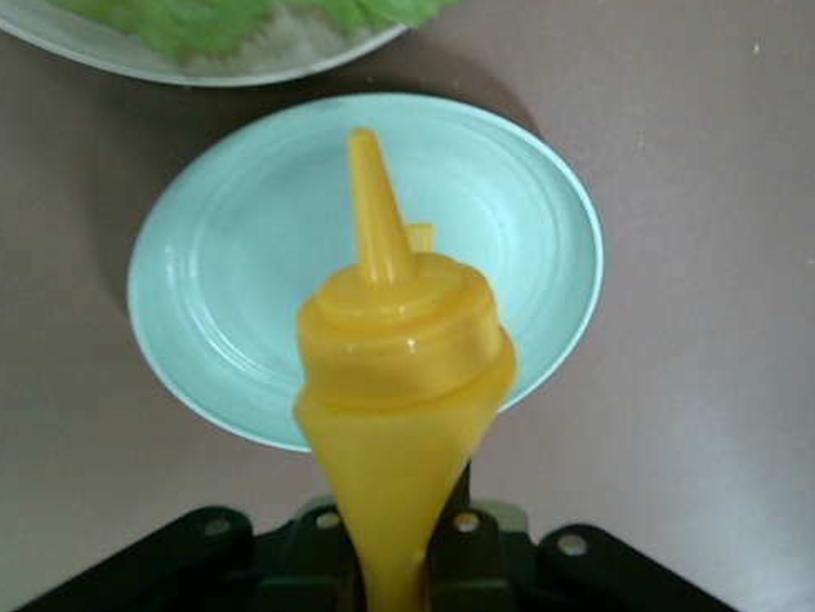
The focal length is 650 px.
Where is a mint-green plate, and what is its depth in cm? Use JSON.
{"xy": [240, 240], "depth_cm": 26.7}
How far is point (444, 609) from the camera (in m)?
0.088
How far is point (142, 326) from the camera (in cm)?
25.7
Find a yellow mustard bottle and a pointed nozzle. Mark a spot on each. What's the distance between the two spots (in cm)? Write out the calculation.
Yellow mustard bottle: at (407, 352), depth ≈ 10.8 cm
Pointed nozzle: at (384, 254), depth ≈ 11.7 cm
Gap in the image plane ≈ 1.7 cm
Depth gap = 11.7 - 10.8 = 0.9 cm
Straight-line distance = sqrt(gap in the image plane^2 + depth gap^2) = sqrt(1.7^2 + 0.9^2) = 1.9 cm
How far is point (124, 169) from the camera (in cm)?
24.2
